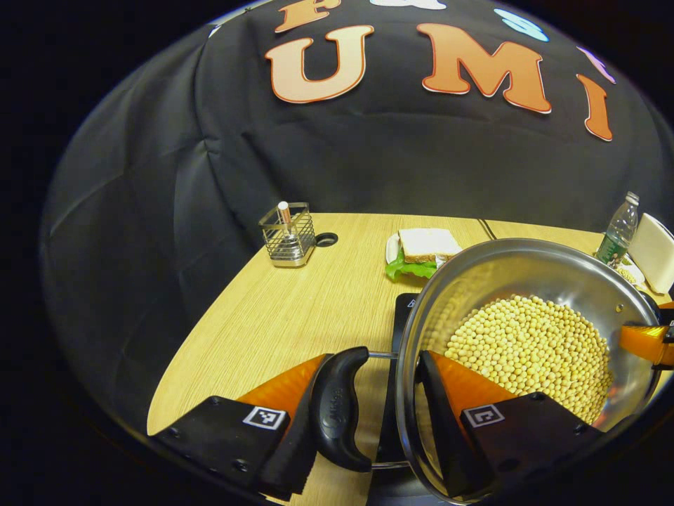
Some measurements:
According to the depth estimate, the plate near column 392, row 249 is 38.6 centimetres from the camera.
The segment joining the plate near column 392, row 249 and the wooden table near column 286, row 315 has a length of 22.1 centimetres.
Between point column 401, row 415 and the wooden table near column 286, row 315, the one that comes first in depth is point column 401, row 415.
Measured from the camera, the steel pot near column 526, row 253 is 16.0 centimetres away.
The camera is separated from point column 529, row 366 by 11.2 centimetres.
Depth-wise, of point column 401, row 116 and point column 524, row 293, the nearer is point column 524, row 293.
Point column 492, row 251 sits 16.2 centimetres from the camera.
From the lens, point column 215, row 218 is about 55.6 centimetres away.
